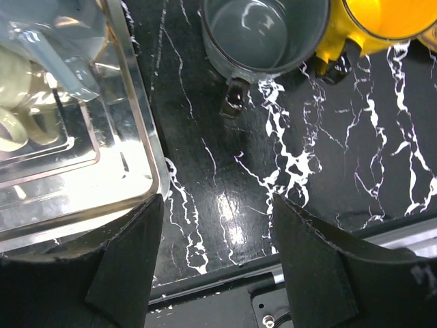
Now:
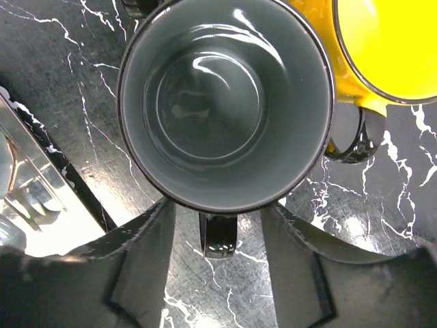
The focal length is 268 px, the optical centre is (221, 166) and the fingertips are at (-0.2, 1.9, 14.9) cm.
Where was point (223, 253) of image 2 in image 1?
[234, 111]
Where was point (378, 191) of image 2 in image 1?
[357, 148]
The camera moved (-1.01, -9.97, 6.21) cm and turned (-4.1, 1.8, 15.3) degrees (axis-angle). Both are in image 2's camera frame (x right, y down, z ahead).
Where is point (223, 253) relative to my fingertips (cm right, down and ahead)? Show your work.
Same point in image 1: (234, 111)
Lens distortion: small
Corrected for the turn = (234, 111) rotated by (4.1, -1.8, -15.3) degrees = (208, 91)
Parallax in y = 91 - 253 = -162 px
Pixels from centre = 91 - 166 = -75 px
Depth = (focal length * move down - pixels from centre * move ahead) / parallax = (268 * (-9.97) - (-75) * 6.21) / (-162) = (-2671.96 - (-465.75)) / (-162) = -2206.21 / (-162) = 13.6 cm
Right of the camera = (x - centre x) * depth / focal length = (223 - 221) * 13.6 / 268 = 0.1 cm
Down from the camera = (y - centre y) * depth / focal length = (253 - 166) * 13.6 / 268 = 4.4 cm
Offset = (right, down, depth) - fingertips = (0.1, 4.4, 13.6) - (-0.2, 1.9, 14.9) = (0.3, 2.5, -1.3) cm
Between the fingers? maybe
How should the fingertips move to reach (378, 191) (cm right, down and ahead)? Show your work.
Same point in image 1: (357, 148)
Lens distortion: small
Corrected for the turn = (357, 148) rotated by (4.1, -1.8, -15.3) degrees = (336, 95)
Parallax in y = 95 - 191 = -96 px
Pixels from centre = 95 - 166 = -71 px
Depth = (focal length * move down - pixels from centre * move ahead) / parallax = (268 * (-9.97) - (-71) * 6.21) / (-96) = (-2671.96 - (-440.91)) / (-96) = -2231.05 / (-96) = 23.2 cm
Right of the camera ~ 13.8 cm
Down from the camera ~ 2.2 cm
Offset = (right, down, depth) - fingertips = (13.8, 2.2, 23.2) - (-0.2, 1.9, 14.9) = (14.0, 0.3, 8.3) cm
Between the fingers? no
